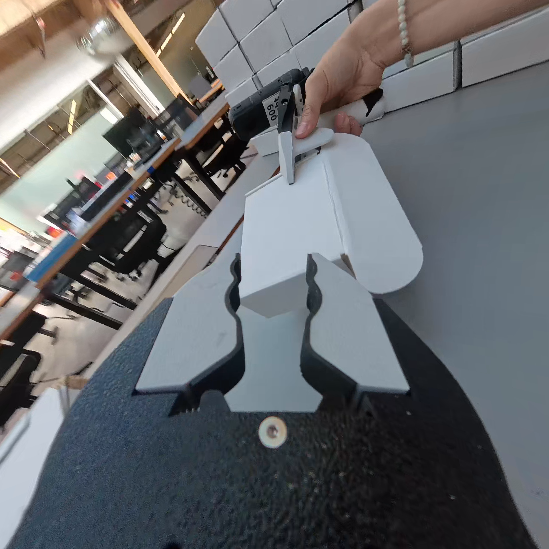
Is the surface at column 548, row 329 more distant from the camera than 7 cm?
yes
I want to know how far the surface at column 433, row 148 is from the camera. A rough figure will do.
12 in
